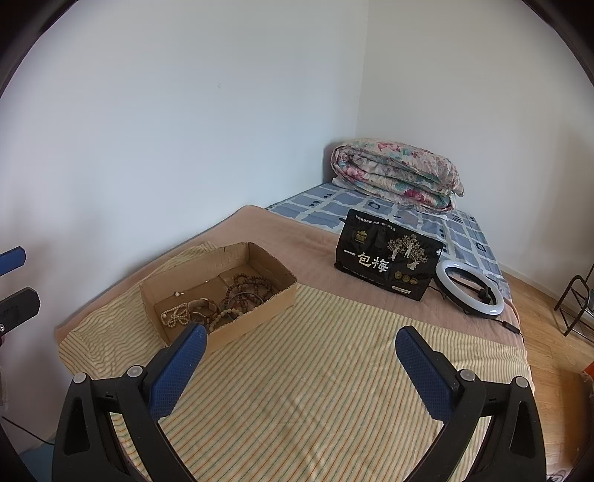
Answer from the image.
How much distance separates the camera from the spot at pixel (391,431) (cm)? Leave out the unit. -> 24
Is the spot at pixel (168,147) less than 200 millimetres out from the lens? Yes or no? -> no
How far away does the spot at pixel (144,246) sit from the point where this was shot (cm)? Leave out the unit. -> 48
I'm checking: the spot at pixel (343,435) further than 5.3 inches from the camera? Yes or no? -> yes
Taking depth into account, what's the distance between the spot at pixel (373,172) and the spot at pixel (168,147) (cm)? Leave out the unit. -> 101
